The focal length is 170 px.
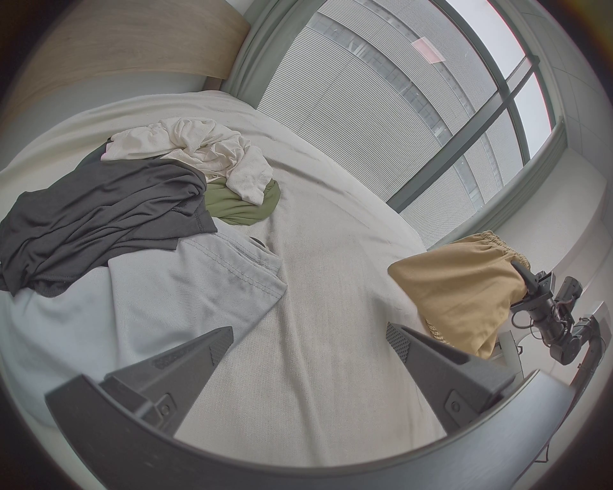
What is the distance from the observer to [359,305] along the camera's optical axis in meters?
0.312

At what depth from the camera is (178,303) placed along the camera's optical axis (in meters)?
0.124

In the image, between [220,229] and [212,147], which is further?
[212,147]

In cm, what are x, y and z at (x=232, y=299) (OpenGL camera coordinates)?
(-8.5, -6.2, -17.5)

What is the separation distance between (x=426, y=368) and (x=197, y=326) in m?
0.178

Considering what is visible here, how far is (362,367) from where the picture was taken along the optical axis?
0.226m

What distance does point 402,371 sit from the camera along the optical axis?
26.3 centimetres

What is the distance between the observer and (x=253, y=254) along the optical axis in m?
0.222

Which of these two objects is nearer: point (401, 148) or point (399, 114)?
point (399, 114)

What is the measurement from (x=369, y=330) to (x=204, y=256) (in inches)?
12.00

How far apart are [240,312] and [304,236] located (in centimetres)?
20.2

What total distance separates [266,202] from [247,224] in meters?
0.066

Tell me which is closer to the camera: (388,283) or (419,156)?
(388,283)

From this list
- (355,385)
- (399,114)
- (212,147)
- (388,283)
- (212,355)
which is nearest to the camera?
(212,355)

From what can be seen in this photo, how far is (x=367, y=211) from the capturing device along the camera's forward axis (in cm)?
70.2

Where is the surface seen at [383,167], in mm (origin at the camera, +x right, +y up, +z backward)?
(615, 621, -1163)

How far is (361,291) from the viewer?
1.120ft

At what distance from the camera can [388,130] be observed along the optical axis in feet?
3.177

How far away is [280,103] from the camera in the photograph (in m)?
0.867

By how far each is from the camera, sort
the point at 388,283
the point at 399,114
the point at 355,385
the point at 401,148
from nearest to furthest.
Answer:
the point at 355,385
the point at 388,283
the point at 399,114
the point at 401,148

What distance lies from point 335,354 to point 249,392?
13.4cm

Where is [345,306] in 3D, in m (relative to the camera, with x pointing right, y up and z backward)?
(0.072, -0.112, -0.288)

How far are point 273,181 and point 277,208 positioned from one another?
0.078 m
